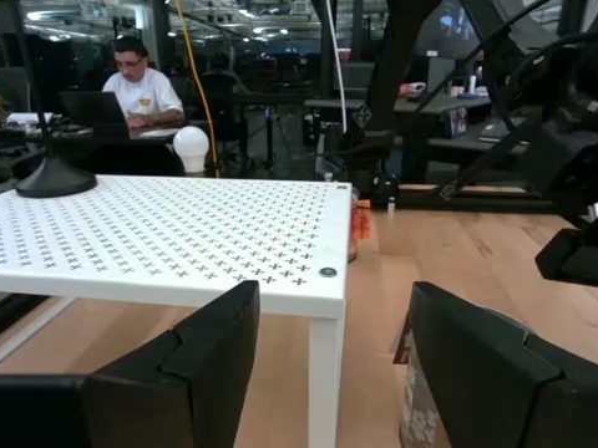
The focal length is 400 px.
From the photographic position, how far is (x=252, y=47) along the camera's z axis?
3418 mm

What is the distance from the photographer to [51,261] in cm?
23.5

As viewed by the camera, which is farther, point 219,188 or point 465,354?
point 219,188

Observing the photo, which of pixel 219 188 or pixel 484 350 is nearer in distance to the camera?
pixel 484 350

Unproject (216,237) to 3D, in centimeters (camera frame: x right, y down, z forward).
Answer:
(-5.6, 0.9, 27.2)

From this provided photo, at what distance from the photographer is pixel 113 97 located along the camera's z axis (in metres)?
2.322

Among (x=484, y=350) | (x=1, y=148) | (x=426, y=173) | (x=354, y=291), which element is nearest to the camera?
(x=484, y=350)

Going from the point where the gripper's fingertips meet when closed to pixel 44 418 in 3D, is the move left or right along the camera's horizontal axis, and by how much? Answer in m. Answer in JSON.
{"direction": "left", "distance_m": 0.032}

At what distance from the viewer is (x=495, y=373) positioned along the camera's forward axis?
0.223ft

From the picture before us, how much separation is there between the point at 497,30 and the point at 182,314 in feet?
1.415

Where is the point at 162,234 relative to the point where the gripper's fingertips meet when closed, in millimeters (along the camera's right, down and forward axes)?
(-103, -13, 167)

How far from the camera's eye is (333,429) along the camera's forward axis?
226 millimetres

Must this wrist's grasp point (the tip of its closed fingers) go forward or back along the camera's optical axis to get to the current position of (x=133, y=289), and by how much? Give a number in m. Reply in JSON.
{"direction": "forward", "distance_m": 0.105}

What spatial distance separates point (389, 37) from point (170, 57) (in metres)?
3.270

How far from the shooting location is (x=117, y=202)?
0.344m

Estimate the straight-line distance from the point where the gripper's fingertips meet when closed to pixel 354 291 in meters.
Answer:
0.369

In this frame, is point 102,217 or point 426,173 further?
point 426,173

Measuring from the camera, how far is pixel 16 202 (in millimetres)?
345

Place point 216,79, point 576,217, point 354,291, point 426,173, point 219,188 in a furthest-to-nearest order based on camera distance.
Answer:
point 216,79
point 426,173
point 576,217
point 354,291
point 219,188

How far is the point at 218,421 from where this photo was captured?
72 millimetres

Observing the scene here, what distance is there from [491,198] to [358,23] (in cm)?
270.5

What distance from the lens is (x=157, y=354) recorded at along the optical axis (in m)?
0.065

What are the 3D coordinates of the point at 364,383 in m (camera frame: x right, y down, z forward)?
(0.054, 0.133, 0.333)

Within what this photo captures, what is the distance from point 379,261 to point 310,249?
309 mm

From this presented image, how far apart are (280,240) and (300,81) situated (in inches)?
136.97

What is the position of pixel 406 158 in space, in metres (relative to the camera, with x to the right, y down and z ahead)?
(0.292, -0.178, 1.099)

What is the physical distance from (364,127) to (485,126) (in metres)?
0.693
